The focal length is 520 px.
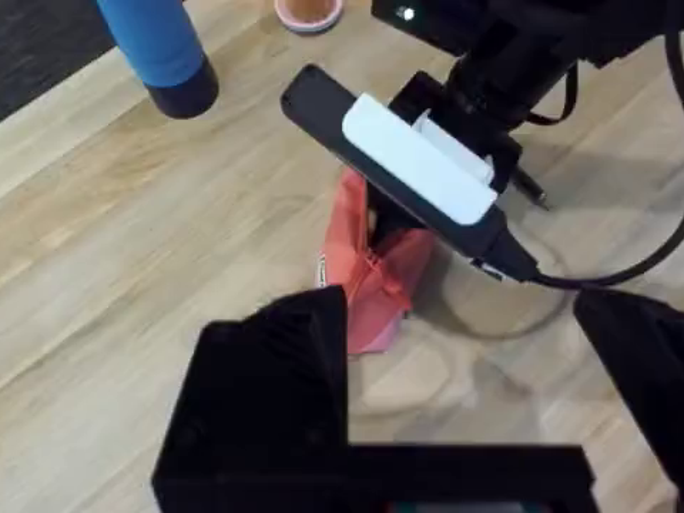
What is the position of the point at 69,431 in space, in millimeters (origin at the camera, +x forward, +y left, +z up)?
(477, 251, -161)

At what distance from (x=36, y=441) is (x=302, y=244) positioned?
306 mm

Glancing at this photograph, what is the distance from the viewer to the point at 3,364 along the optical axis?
0.501 meters

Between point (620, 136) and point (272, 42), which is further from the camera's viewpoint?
point (272, 42)

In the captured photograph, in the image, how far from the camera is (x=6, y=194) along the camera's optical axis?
1.847 ft

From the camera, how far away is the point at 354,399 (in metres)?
0.474

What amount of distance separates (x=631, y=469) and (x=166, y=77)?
56.5cm

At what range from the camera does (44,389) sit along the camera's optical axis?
0.491 metres

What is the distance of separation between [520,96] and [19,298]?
50.0 cm

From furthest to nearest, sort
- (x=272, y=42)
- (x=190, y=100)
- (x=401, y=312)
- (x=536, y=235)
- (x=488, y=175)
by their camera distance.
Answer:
(x=272, y=42) > (x=190, y=100) > (x=536, y=235) > (x=401, y=312) > (x=488, y=175)

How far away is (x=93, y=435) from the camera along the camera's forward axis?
18.71 inches

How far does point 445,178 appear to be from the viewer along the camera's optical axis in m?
0.253

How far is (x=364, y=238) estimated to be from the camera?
0.418m

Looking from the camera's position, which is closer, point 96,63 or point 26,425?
point 26,425

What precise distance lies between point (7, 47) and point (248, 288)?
68.15 inches

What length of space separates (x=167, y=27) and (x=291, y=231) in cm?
22.0

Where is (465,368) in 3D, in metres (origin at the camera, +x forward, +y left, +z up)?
(0.479, -0.114, -0.104)

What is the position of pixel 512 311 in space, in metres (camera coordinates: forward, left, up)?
(0.495, -0.163, -0.052)

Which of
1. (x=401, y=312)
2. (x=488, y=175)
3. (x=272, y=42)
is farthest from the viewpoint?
(x=272, y=42)

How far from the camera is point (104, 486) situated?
0.460 m

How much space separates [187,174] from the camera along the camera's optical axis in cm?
56.0

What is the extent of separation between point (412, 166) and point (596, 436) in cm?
34.4

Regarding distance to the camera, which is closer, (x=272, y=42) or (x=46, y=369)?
(x=46, y=369)
